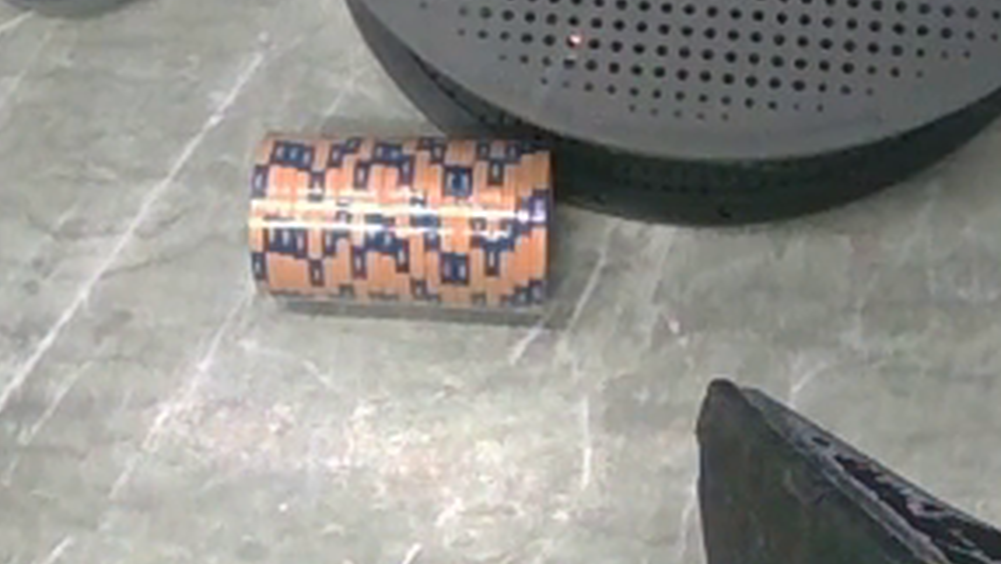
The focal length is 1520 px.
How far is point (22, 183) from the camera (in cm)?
39.7
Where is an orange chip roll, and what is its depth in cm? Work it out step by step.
Position in the image: (400, 222)
Opposite edges: (249, 221), (550, 226)
Size in the image = √((550 − 249)² + (226 − 221)²) = 301 px
Actual size ≈ 6.8 cm
Depth = focal length × actual size / size in the image = 1520 × 6.8 / 301 = 34.3 cm
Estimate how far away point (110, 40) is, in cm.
40.1
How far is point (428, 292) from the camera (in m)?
0.344
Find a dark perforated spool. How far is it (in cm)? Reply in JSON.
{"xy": [761, 5], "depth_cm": 30.7}
